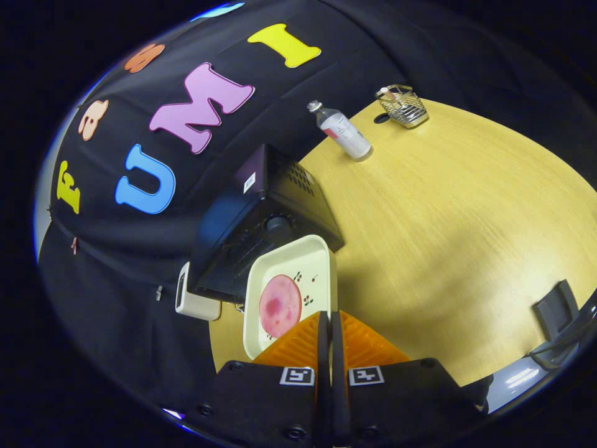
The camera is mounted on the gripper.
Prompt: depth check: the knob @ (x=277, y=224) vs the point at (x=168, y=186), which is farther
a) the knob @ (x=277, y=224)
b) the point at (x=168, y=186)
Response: b

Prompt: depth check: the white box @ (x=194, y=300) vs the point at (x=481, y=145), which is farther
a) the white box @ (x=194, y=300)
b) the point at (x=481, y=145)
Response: a

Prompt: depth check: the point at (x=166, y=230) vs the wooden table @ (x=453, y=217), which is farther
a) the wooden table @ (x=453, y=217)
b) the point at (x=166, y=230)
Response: b

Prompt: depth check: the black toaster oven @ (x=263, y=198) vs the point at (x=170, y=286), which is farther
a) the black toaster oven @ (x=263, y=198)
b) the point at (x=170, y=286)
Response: b

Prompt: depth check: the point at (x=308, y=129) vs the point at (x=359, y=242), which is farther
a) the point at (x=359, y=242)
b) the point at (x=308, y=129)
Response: b

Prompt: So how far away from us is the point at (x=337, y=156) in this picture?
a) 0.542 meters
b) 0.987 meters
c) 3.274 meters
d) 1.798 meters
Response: a

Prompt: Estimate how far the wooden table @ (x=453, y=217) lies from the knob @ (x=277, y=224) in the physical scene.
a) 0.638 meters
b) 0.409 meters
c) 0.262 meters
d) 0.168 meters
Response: c

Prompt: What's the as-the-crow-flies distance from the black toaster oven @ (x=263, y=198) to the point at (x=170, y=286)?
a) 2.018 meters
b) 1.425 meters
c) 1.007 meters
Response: c

